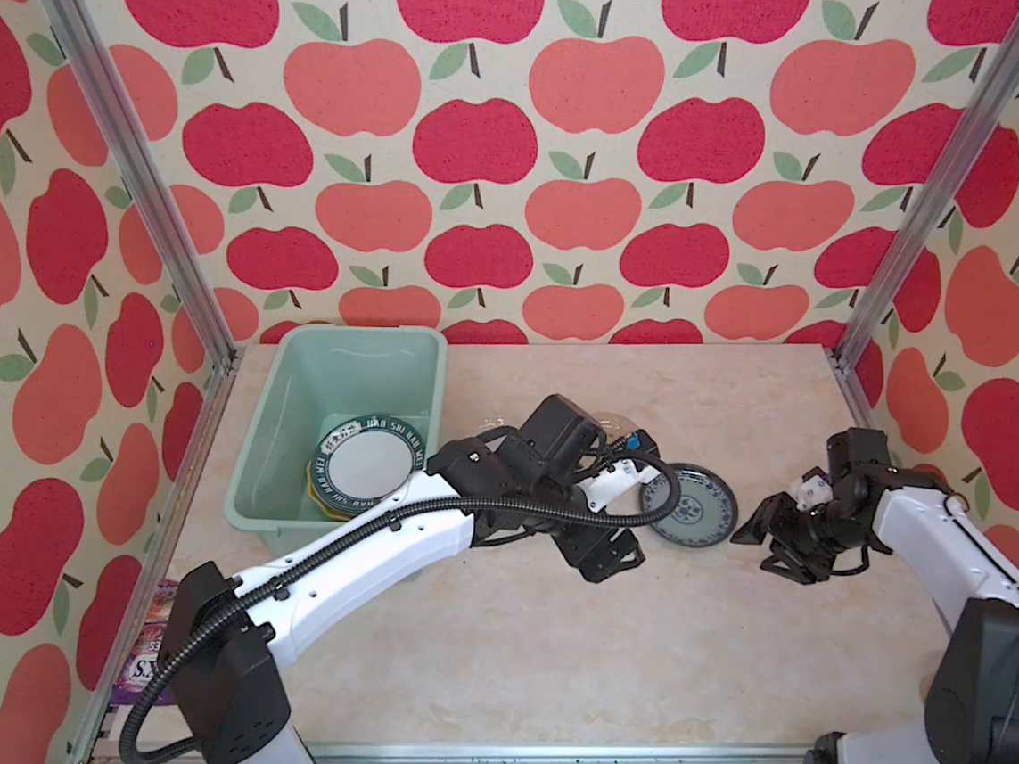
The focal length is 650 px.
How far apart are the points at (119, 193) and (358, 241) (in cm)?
35.2
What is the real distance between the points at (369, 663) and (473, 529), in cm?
43.8
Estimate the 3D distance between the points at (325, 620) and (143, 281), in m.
0.76
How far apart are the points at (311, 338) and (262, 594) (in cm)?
60.4
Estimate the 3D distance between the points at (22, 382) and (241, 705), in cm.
55.2
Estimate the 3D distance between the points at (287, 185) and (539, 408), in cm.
67.5
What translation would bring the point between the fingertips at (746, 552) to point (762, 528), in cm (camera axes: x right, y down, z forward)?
-1.4, -4.8, -8.9
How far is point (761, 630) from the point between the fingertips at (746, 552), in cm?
11.6
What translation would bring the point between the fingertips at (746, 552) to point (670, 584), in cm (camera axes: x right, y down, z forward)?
-8.5, 6.1, 6.7
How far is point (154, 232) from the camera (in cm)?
103.4
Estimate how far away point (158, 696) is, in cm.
41.0
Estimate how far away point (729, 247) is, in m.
1.12
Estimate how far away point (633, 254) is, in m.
1.12
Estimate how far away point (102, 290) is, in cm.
90.6
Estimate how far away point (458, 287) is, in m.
1.17
